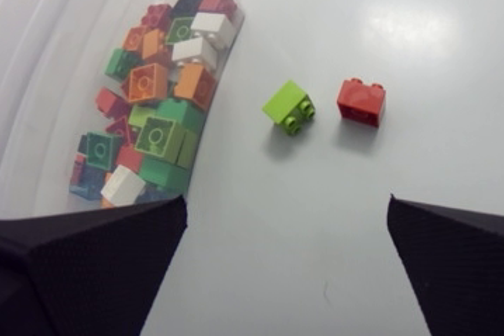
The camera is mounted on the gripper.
To get to the green brick seen at (x=104, y=142) in this view, which way must the lime-green duplo brick seen at (x=288, y=107) slide, left or right?
left
In the picture, is the green brick seen at (x=104, y=142) further left or further right than the red plastic duplo brick seen at (x=362, y=97)?
left
Considering the gripper fingers open to 0.014 metres, is the lime-green duplo brick seen at (x=288, y=107) too wide to fit between them? True or false?
true
